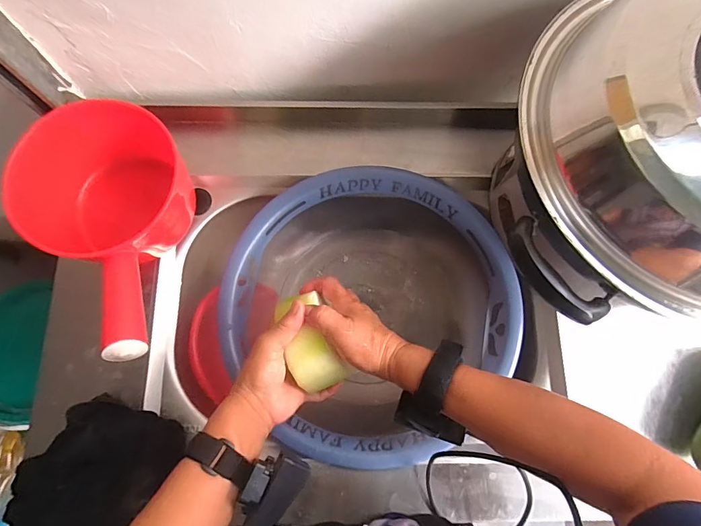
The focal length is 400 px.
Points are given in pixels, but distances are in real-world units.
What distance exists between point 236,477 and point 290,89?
482 mm

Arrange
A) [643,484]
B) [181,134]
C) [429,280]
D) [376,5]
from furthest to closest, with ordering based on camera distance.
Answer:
[181,134] > [429,280] > [376,5] > [643,484]

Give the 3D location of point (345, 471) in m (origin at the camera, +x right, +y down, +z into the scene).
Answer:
(-0.006, 0.235, 0.451)

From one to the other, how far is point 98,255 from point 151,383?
164 mm

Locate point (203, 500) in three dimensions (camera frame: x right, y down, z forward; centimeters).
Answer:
(-11.6, 18.7, 31.6)

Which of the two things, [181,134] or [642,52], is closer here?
[642,52]

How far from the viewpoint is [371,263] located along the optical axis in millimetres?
606

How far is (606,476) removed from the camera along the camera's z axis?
0.866 ft

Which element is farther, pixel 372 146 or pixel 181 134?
pixel 181 134

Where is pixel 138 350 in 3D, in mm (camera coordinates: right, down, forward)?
(-195, 80, 370)

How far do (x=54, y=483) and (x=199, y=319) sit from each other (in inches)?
8.27

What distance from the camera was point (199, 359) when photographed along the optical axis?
48.2 cm

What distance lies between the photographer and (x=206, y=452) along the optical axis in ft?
1.106

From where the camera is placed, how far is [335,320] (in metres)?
0.376

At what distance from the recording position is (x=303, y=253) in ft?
2.012

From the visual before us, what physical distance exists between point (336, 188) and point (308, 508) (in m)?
0.383

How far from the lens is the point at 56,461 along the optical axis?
1.337 feet

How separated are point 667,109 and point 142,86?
59.4 cm

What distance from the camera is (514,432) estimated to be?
0.308 metres

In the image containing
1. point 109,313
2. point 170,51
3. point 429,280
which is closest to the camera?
point 109,313

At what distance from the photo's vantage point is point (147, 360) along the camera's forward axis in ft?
1.561

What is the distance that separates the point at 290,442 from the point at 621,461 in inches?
12.30

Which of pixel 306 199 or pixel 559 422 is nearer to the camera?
pixel 559 422
